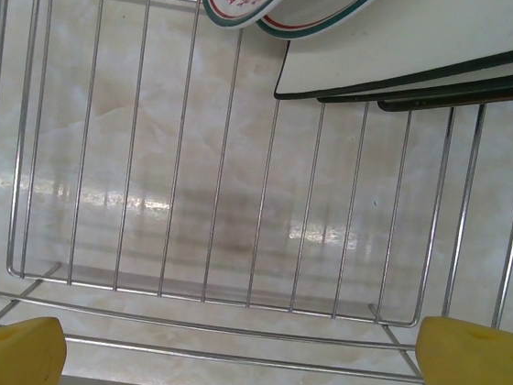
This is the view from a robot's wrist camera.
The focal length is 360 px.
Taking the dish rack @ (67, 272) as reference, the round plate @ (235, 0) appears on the right side in the photo.
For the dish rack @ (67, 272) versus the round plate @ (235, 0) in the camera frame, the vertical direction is down.
